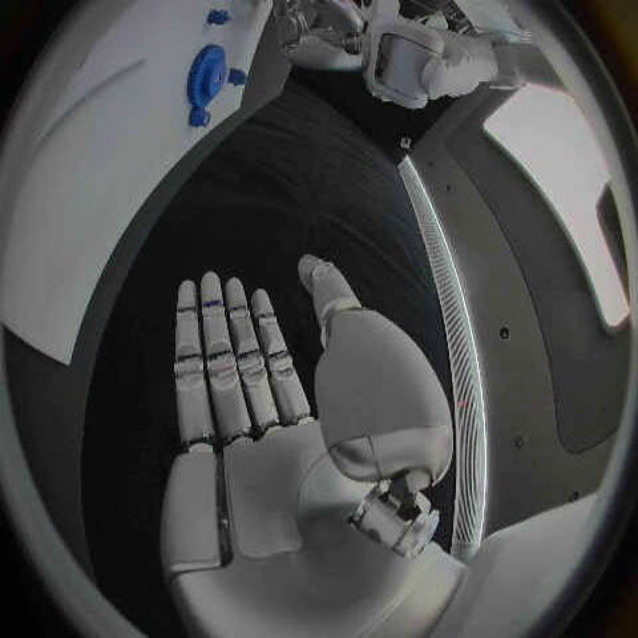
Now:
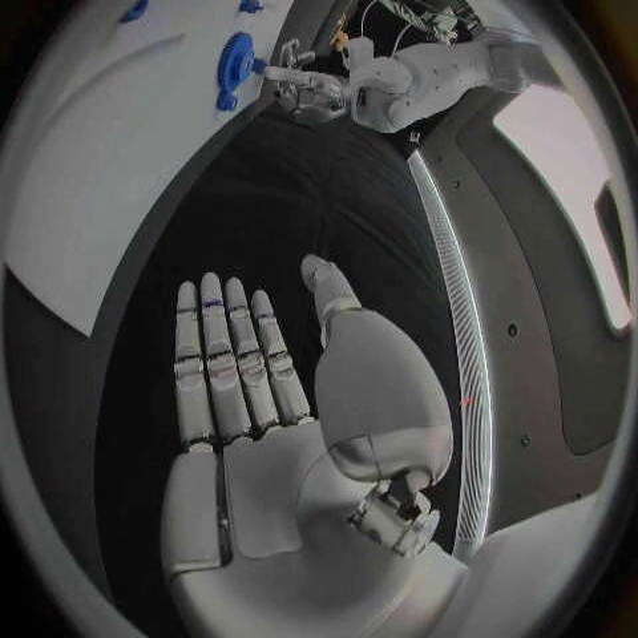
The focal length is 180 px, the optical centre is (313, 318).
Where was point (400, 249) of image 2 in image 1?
[390, 255]
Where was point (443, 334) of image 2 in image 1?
[434, 338]
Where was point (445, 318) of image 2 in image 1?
[437, 322]
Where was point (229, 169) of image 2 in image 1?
[217, 178]
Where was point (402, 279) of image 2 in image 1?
[392, 285]
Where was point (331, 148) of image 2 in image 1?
[320, 155]
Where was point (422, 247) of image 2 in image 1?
[412, 253]
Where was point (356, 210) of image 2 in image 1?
[345, 217]
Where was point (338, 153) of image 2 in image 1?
[327, 160]
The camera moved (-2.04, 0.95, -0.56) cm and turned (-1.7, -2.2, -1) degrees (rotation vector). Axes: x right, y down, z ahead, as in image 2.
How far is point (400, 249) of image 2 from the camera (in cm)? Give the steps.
In image 1: (390, 255)
Lens distortion: too large to triangulate
Estimated depth ≈ 124.4 cm
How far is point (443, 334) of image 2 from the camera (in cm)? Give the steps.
In image 1: (434, 338)
Lens distortion: too large to triangulate
Estimated depth ≈ 125.2 cm
